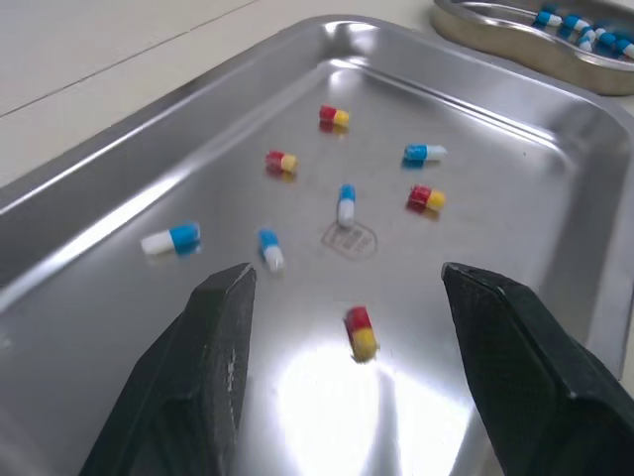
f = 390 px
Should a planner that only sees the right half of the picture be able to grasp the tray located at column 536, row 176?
Yes.
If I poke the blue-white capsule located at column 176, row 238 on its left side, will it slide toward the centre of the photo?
Yes.
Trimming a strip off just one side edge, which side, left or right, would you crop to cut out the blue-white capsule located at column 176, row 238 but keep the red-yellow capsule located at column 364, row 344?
Left.
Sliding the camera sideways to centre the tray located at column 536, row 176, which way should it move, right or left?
Right.
